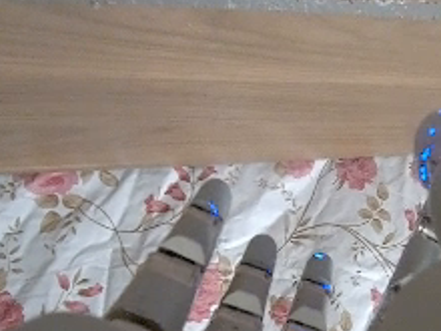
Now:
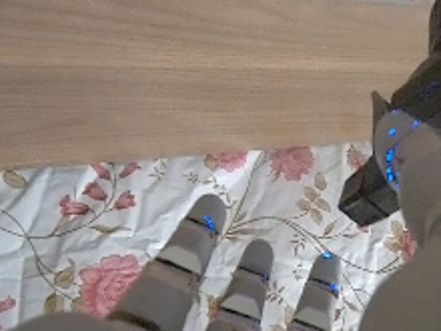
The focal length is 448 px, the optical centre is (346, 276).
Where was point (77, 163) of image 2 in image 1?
[162, 166]
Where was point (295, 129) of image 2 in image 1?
[361, 140]
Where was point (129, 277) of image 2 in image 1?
hidden
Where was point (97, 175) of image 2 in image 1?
[178, 177]
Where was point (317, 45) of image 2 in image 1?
[389, 62]
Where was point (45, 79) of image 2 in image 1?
[142, 91]
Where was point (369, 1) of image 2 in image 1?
out of view
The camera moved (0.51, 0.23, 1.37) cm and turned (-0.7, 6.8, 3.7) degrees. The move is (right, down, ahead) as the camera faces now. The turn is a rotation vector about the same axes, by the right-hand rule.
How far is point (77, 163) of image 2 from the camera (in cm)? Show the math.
Same point in image 1: (162, 166)
Lens distortion: small, but non-square pixels can throw off triangulation
Depth by eye ≈ 49.4 cm
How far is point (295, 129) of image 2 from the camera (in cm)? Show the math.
Same point in image 1: (361, 140)
Lens distortion: small, but non-square pixels can throw off triangulation
Depth by eye ≈ 56.6 cm
